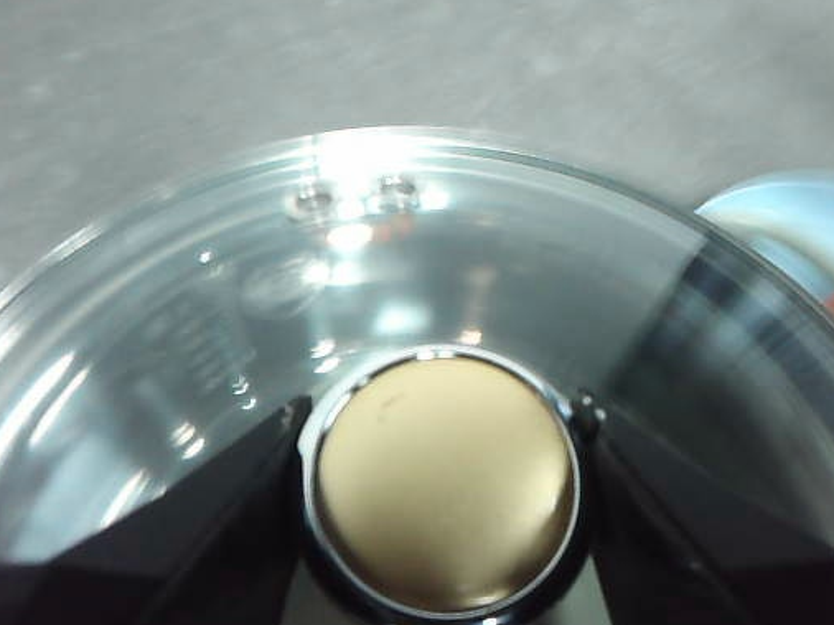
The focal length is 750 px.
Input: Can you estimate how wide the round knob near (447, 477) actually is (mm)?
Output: 36
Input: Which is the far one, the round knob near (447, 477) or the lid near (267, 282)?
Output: lid
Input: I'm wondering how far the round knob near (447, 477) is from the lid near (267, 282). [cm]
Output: 13.8
